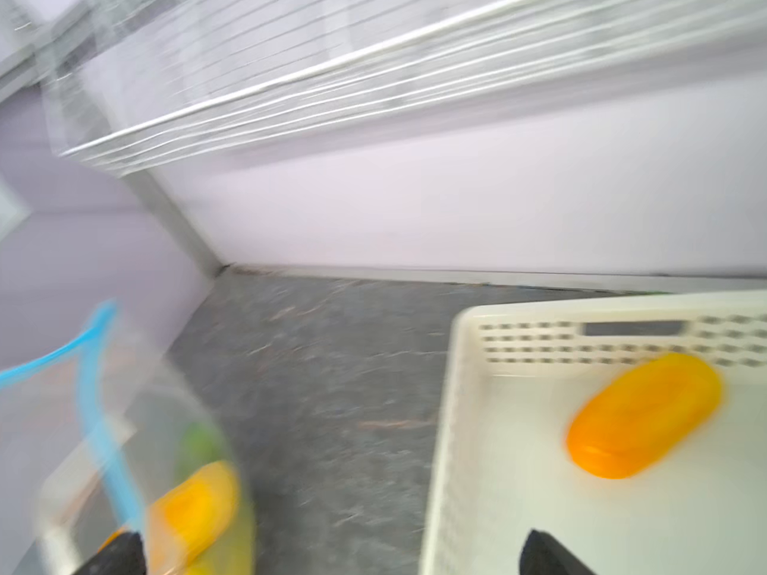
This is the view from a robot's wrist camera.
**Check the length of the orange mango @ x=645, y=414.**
I'd say 11 centimeters.

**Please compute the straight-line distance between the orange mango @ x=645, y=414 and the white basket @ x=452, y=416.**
About 13 centimeters, straight-line.

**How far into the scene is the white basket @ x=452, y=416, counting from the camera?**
It's roughly 31 centimeters from the lens.

